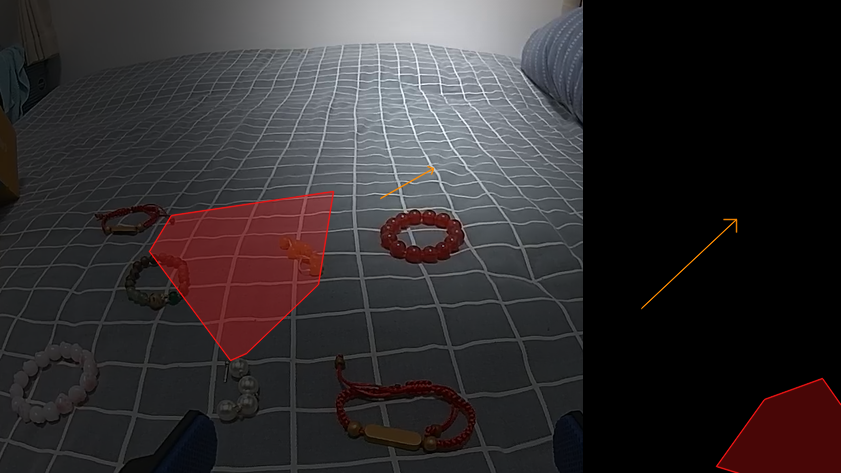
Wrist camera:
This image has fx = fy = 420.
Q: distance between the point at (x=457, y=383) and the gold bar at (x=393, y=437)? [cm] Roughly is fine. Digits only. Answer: 6
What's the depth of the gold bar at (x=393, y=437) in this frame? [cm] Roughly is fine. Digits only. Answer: 19
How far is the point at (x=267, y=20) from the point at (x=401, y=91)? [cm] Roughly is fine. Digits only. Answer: 53
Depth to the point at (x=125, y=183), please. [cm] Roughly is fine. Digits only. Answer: 53
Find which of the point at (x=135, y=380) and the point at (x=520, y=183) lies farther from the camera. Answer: point at (x=520, y=183)
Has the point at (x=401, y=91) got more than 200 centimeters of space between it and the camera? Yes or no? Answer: No.
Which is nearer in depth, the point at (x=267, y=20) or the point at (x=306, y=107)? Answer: point at (x=306, y=107)
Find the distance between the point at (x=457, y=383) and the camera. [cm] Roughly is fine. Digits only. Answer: 22
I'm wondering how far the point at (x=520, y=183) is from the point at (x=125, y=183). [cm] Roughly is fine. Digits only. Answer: 50
